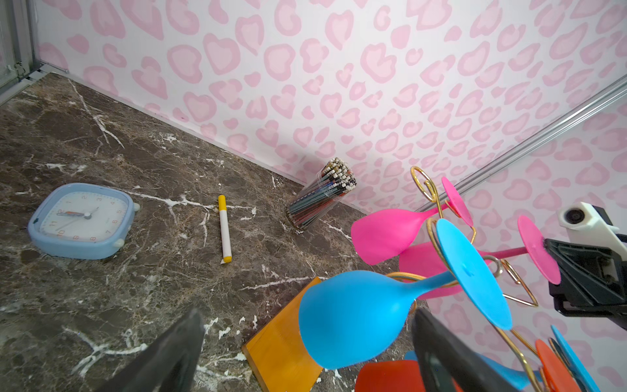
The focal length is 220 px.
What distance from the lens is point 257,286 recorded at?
42.8 cm

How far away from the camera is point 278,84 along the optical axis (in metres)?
0.517

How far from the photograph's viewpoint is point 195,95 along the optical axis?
51.0 centimetres

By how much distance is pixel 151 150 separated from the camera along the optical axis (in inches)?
17.65

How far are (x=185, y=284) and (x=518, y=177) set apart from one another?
3.316 ft

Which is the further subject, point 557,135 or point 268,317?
point 557,135

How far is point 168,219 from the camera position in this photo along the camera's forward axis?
1.294 feet

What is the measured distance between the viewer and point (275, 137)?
616 millimetres

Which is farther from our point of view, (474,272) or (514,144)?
(514,144)

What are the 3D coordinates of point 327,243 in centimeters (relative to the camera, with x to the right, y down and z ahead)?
(6.3, 12.6, 62.3)

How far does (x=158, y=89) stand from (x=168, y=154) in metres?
0.146

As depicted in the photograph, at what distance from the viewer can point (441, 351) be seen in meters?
0.074

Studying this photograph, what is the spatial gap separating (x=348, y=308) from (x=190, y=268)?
0.952 feet

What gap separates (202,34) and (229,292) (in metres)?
0.463

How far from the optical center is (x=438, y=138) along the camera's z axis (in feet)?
2.263

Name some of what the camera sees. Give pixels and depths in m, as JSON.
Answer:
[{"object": "white-and-yellow marker", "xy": [224, 227], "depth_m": 0.439}, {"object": "light blue clock", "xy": [81, 220], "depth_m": 0.290}]

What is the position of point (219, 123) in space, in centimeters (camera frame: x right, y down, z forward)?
(-22.1, -17.5, 56.6)

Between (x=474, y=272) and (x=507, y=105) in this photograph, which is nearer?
(x=474, y=272)
